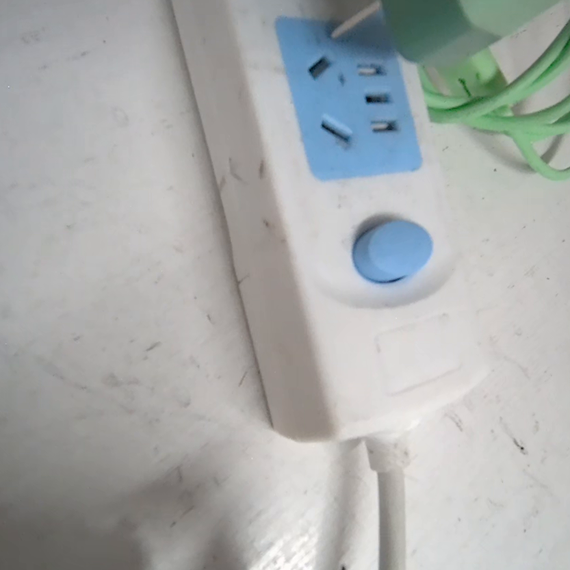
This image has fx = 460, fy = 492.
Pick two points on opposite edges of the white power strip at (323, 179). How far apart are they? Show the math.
True span ≈ 5.3 cm
Edge pixels: (223, 203), (435, 153)
Span in the image = √((435 - 223)² + (203 - 153)²) = 218 px
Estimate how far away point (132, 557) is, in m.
0.101
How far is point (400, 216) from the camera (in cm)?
10.7
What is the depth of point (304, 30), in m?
0.101
